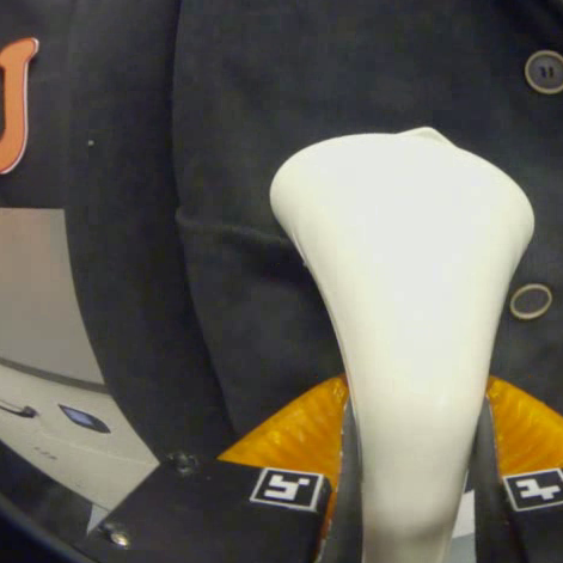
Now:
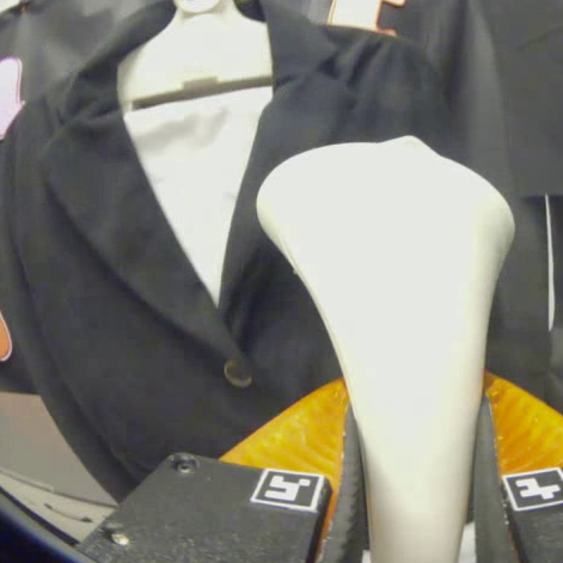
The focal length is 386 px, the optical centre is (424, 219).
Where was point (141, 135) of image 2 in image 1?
out of view
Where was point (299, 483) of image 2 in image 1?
on the gripper
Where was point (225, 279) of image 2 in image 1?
out of view
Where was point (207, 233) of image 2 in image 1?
out of view
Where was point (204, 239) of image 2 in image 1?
out of view
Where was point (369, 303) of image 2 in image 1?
moved
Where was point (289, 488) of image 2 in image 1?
on the gripper
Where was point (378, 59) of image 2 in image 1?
out of view
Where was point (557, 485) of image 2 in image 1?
on the gripper
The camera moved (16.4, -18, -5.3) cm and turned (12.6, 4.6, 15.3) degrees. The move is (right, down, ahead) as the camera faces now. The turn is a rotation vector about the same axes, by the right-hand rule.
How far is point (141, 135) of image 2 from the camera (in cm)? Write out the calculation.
In image 1: out of view, so can't triangulate
Depth by eye: about 22.3 cm
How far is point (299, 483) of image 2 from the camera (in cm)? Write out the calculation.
In image 1: it moves with the camera, so can't triangulate
Depth by eye: about 6.2 cm
